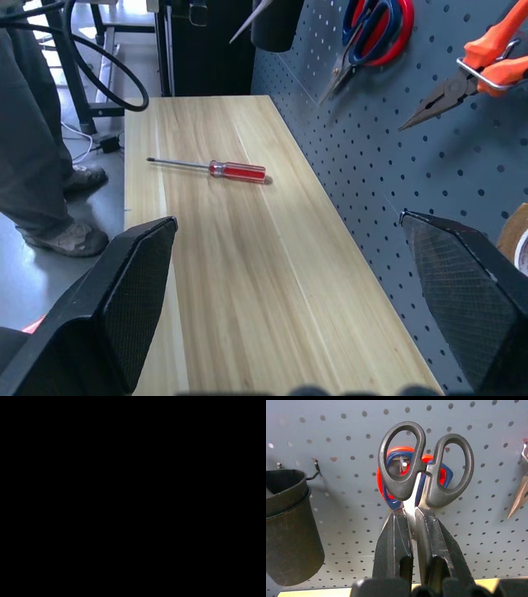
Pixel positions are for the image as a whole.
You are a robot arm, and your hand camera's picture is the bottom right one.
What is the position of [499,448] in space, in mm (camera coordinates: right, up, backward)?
(128, 64, -199)

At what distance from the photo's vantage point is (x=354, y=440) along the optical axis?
0.190 metres

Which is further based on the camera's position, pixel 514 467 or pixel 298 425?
pixel 514 467

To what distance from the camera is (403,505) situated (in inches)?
4.31

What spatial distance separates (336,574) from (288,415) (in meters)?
0.283

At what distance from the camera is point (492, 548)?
290mm

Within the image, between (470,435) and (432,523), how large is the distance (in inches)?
6.18

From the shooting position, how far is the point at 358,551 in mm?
291

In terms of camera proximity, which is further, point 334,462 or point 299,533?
point 334,462

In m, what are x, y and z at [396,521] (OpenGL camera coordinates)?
(0.000, -0.011, -0.085)

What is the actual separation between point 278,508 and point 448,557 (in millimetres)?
143

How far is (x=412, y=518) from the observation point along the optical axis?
0.325 feet

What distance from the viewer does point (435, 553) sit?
0.064 metres

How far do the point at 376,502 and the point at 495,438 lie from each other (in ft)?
0.566

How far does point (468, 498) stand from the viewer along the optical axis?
0.236m

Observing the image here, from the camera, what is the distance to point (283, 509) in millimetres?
140

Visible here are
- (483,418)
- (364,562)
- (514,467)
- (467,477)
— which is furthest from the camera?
(364,562)

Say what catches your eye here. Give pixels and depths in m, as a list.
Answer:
- dark cup (286,535): 0.153 m
- black-handled scissors (425,466): 0.101 m
